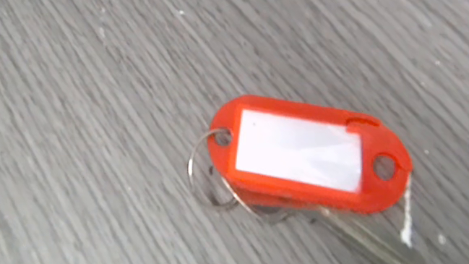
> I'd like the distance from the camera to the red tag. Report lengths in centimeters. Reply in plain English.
Maybe 11.5 cm.
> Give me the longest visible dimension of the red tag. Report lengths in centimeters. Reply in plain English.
I make the red tag about 4.9 cm.
